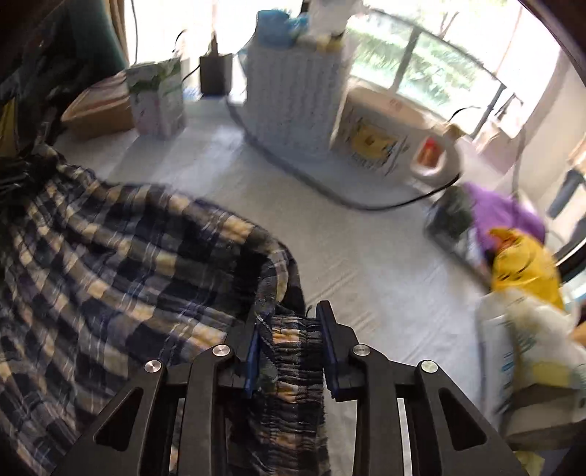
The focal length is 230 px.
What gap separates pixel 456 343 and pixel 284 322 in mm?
150

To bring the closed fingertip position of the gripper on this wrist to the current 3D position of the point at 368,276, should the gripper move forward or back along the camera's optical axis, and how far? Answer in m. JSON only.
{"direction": "forward", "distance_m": 0.034}

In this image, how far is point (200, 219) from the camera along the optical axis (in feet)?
0.45

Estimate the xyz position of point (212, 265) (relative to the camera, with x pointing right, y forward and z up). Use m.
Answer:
(-0.050, 0.138, -0.010)

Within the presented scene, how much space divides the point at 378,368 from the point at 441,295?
135 millimetres

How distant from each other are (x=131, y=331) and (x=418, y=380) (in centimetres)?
15.1

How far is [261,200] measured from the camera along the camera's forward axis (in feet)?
0.63

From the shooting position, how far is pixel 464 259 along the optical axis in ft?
0.57

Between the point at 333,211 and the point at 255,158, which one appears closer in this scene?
the point at 333,211

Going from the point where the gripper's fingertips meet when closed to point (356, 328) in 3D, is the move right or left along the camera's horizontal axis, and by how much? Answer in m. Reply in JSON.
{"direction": "right", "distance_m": 0.044}

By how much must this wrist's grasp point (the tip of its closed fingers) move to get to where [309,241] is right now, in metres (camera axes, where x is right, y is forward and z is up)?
(0.013, 0.045, 0.044)

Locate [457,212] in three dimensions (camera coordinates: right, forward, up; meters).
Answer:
(0.151, 0.161, 0.034)

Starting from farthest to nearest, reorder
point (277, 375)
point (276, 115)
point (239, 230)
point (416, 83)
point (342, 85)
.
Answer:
point (416, 83) → point (276, 115) → point (342, 85) → point (239, 230) → point (277, 375)

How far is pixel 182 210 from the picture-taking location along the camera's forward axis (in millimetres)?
140

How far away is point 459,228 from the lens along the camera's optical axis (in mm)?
168

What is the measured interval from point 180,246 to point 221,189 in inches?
2.98

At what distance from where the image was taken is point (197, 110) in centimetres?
25.1

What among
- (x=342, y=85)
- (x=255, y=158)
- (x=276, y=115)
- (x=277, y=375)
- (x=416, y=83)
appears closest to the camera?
(x=277, y=375)

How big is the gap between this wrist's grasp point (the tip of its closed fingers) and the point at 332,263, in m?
0.06

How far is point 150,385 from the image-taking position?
0.06 metres

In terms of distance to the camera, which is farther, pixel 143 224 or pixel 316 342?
pixel 143 224

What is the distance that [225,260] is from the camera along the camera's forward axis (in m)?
0.14

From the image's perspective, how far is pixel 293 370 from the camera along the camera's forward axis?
0.09 meters

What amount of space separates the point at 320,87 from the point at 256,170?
10.2 centimetres

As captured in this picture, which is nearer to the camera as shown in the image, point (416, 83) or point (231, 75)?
point (231, 75)

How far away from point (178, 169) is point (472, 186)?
360 millimetres

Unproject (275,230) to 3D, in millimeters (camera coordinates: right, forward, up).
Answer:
(-12, 177, 16)
